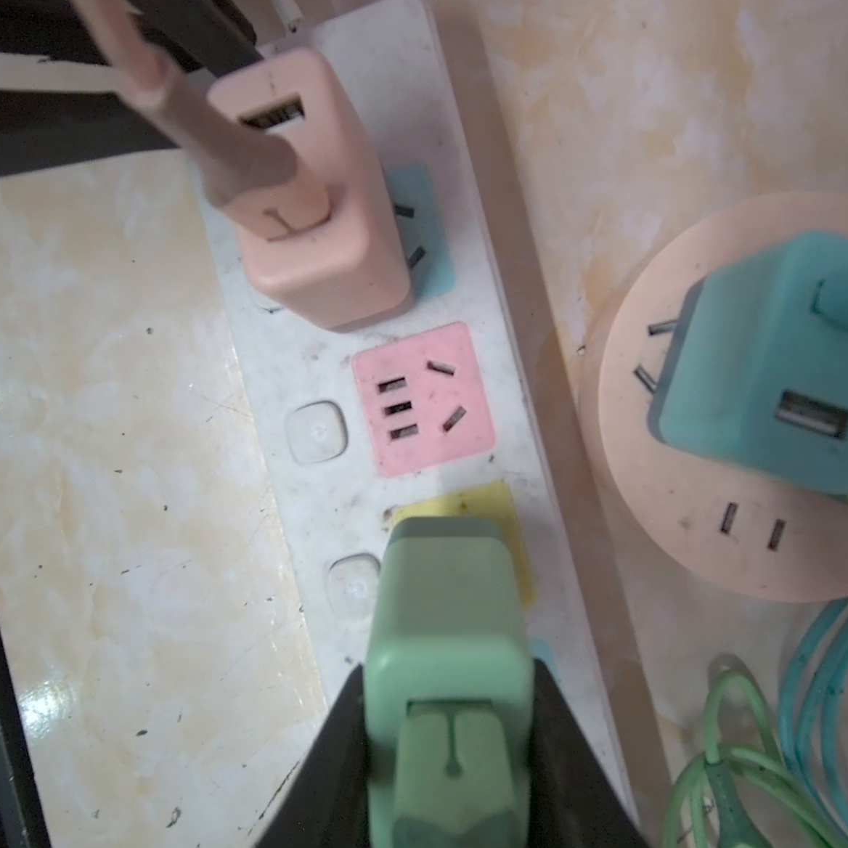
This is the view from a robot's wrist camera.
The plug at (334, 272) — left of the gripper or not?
yes
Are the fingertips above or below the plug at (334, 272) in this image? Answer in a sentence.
The fingertips appear below the plug at (334, 272) in the image.
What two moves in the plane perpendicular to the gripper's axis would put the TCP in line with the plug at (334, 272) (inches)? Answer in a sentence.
To center the plug at (334, 272) on the tool axis, the gripper moves 0.8 in left and 2.7 in up.
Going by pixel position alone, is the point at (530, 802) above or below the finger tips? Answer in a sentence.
The point at (530, 802) appears below the finger tips in the image.
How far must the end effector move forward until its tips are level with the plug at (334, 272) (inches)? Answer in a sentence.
The approach depth from the fingertips to the plug at (334, 272) is about 1.1 in.
